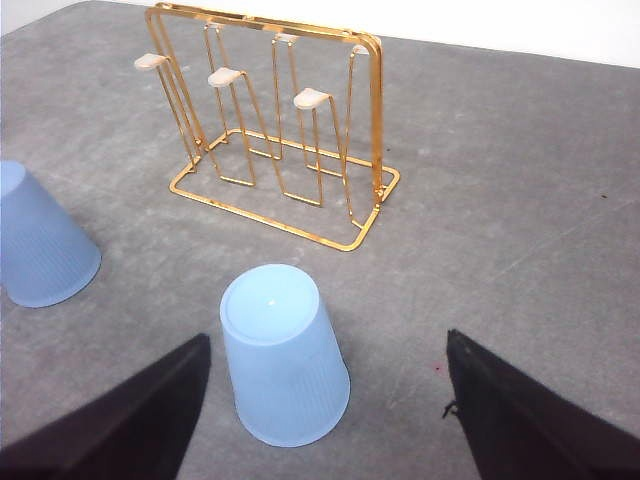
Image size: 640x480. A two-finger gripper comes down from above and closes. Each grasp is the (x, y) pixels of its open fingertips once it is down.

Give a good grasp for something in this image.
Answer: [[211, 365], [346, 323]]

